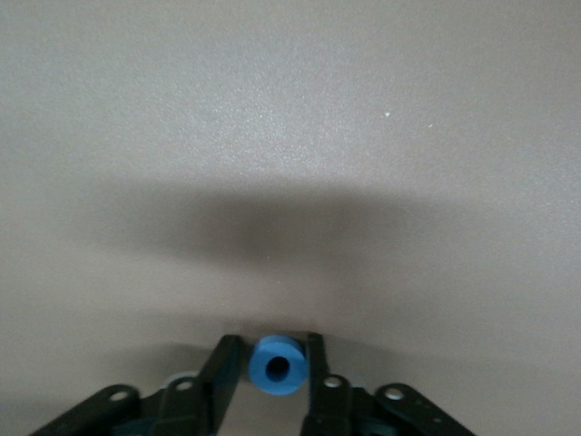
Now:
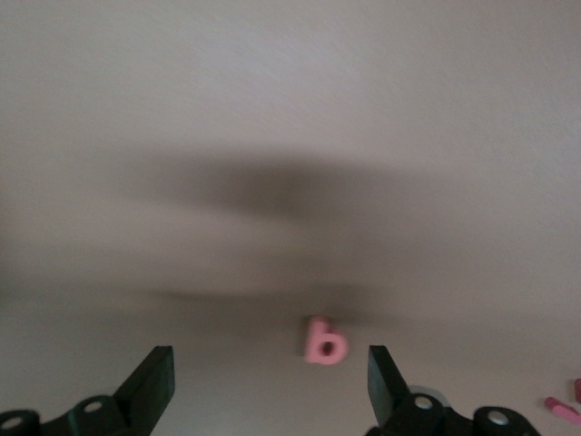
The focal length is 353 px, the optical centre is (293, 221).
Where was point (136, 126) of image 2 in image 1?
[67, 316]
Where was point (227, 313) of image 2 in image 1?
out of view
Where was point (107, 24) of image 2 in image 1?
[35, 195]
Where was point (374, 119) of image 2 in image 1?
[379, 311]
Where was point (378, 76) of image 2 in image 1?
[383, 258]
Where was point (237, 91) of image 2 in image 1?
[198, 276]
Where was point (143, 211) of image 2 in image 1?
hidden
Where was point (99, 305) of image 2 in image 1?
out of view
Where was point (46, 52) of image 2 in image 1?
out of view
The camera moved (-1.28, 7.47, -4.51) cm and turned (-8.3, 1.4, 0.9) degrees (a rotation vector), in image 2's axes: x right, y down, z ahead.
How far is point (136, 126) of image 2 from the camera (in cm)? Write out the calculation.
Match in image 1: (67, 316)
Lens distortion: small
Without the rotation = (67, 316) rotated by (8.3, -1.4, -0.9) degrees = (62, 267)
Disparity in y = 267 - 126 = 141 px
Pixels from centre = 267 - 221 = 46 px
Depth = (focal length * move down - pixels from centre * move ahead) / disparity = (353 * 7.47 - 46 * (-4.51)) / 141 = (2636.91 - (-207.46)) / 141 = 2844.37 / 141 = 20.2 cm
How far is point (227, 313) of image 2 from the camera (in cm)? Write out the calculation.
Match in image 1: out of view, so can't triangulate
Depth: about 23.2 cm
